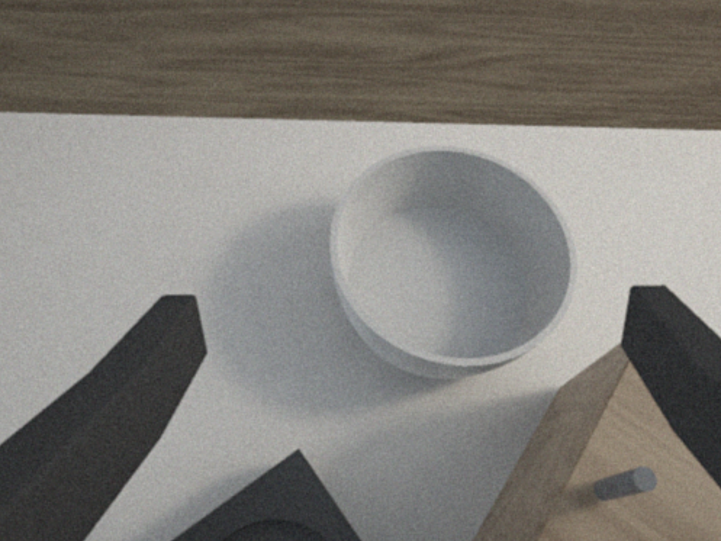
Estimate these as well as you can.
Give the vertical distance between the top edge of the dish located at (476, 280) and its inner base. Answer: Around 29 millimetres
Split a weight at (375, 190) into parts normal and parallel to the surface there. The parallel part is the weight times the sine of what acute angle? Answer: Around 82°
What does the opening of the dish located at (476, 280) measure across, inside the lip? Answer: Around 77 millimetres
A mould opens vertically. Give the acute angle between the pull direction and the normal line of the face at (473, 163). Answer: Around 85°
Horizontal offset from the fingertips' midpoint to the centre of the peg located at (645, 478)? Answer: Around 54 millimetres
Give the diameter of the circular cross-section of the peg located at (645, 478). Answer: Around 5 millimetres
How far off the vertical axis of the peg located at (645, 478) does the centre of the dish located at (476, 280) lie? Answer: Around 81 millimetres
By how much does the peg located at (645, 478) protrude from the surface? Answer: Around 18 millimetres
